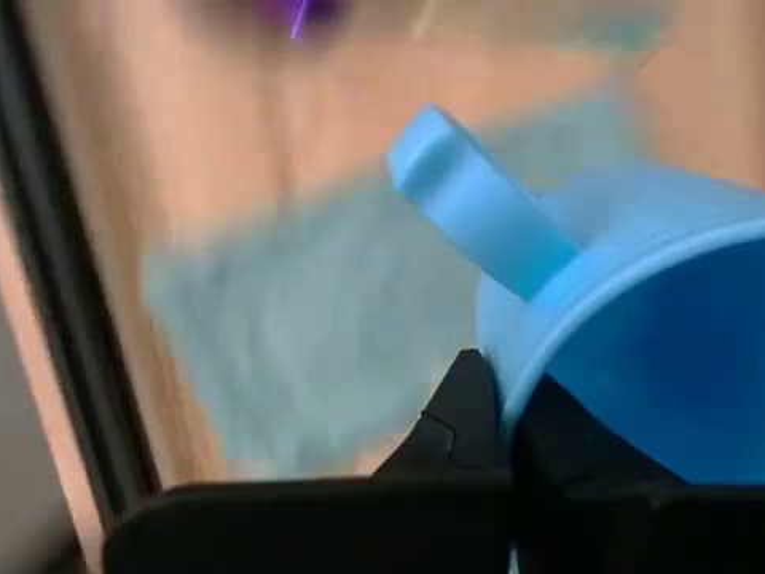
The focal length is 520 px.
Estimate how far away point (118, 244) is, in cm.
23.3
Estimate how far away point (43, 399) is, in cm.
22.9
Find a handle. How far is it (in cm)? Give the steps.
Location: (456, 190)
Endpoints: (403, 134), (554, 275)
Apparent span = √((554 − 403)² + (275 − 134)²) = 207 px
True span ≈ 3.5 cm
Depth = focal length × true span / apparent span = 520 × 3.5 / 207 = 8.8 cm
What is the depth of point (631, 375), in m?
0.14
